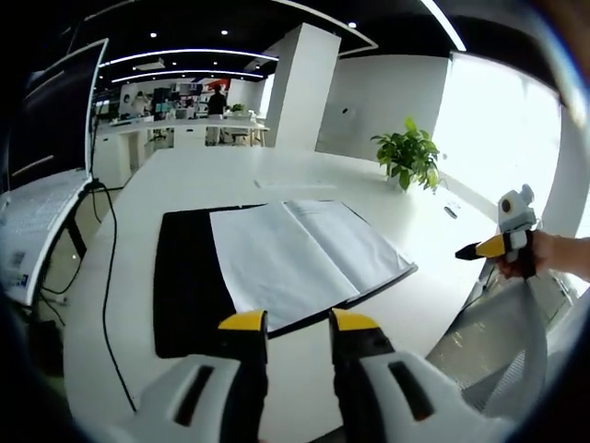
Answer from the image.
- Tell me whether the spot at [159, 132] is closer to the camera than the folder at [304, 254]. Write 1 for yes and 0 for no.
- 0
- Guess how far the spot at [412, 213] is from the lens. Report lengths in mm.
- 656 mm
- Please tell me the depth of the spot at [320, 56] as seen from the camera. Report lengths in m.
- 2.184 m
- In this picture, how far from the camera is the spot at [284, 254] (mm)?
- 333 mm
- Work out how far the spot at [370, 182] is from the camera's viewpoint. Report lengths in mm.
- 893 mm
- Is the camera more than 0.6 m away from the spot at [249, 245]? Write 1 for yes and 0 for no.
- 0
